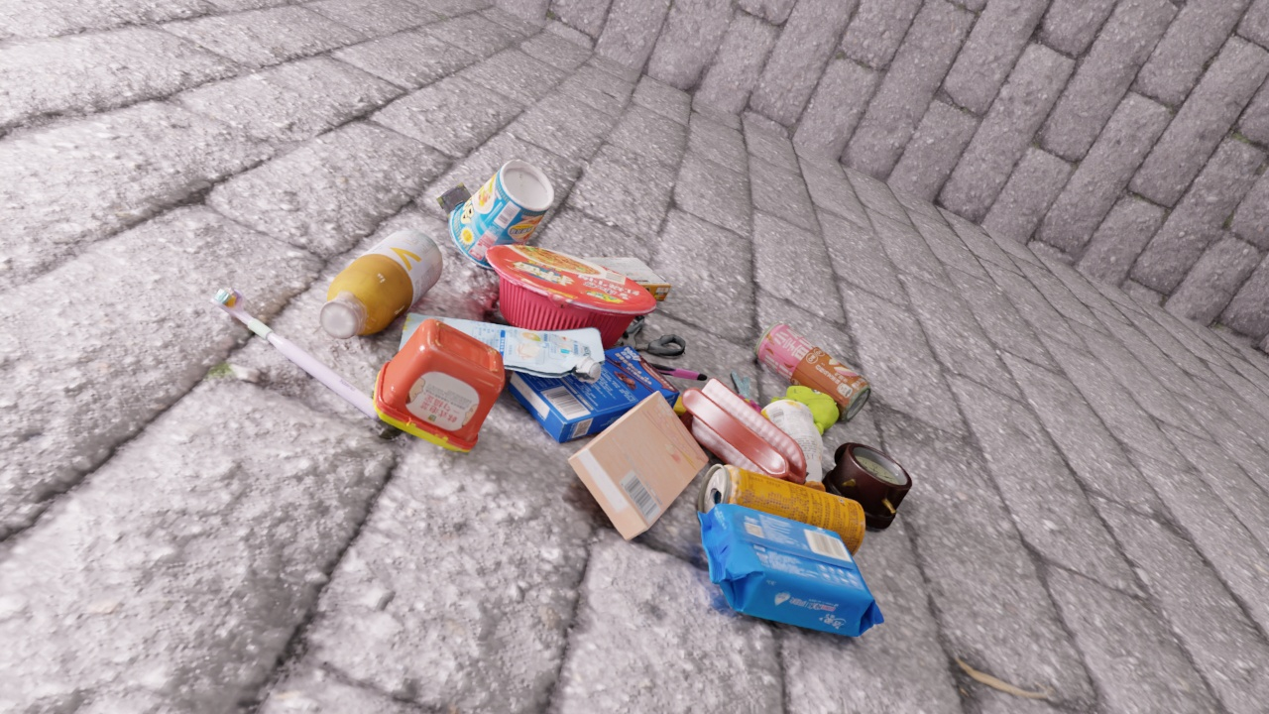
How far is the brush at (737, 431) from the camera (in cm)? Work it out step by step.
Opposite edges: (687, 389), (803, 483)
True size across the line of sight ≈ 14.7 cm
Size in the image = √((803 − 687)² + (483 − 389)²) = 149 px
Focal length ≈ 910 px
Depth = focal length × true size ÷ size in the image = 910 × 14.7 ÷ 149 = 89.8 cm
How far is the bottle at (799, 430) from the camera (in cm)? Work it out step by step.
Opposite edges: (770, 402), (820, 483)
True size across the line of sight ≈ 9.8 cm
Size in the image = √((820 − 770)² + (483 − 402)²) = 95 px
Depth = focal length × true size ÷ size in the image = 910 × 9.8 ÷ 95 = 93.9 cm
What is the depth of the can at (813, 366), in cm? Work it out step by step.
Opposite edges: (763, 334), (863, 405)
True size across the line of sight ≈ 15.6 cm
Size in the image = √((863 − 763)² + (405 − 334)²) = 123 px
Depth = focal length × true size ÷ size in the image = 910 × 15.6 ÷ 123 = 115.4 cm
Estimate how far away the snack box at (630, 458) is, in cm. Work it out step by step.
Opposite edges: (596, 501), (689, 431)
True size across the line of sight ≈ 10.3 cm
Size in the image = √((689 − 596)² + (501 − 431)²) = 116 px
Depth = focal length × true size ÷ size in the image = 910 × 10.3 ÷ 116 = 80.8 cm
